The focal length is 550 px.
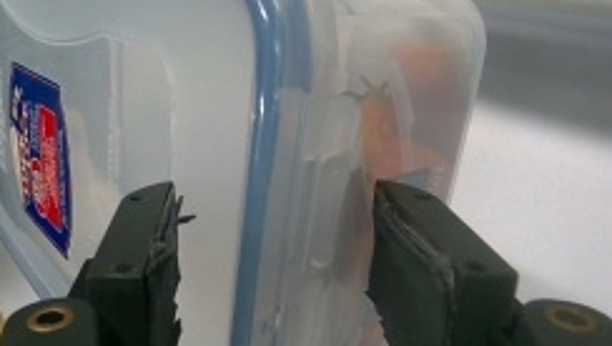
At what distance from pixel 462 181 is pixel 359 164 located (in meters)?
0.12

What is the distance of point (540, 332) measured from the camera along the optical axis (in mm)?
71

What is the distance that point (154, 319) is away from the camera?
0.235 feet

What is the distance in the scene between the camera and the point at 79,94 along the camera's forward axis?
172 millimetres

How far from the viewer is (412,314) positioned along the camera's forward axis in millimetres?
85

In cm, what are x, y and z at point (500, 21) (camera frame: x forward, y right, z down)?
(24.2, 7.9, -6.3)

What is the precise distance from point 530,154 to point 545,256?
3.9 centimetres

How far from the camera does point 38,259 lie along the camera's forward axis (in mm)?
219

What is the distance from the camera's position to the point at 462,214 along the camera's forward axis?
0.675 ft

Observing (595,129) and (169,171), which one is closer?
(169,171)

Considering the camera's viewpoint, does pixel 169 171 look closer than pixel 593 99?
Yes

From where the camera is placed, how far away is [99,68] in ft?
0.53

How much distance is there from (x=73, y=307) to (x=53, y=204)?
15.1 centimetres

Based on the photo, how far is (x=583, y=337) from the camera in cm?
7.0

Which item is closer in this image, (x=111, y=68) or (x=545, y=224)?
(x=111, y=68)

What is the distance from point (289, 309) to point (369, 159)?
0.03 m

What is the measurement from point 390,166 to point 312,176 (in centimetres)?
2.8

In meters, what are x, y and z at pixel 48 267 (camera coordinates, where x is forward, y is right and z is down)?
(0.213, -0.107, 0.039)

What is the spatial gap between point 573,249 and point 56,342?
166 millimetres

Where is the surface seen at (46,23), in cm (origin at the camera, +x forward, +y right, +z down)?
(17.9, -8.9, -5.2)

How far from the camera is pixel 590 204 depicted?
0.616ft
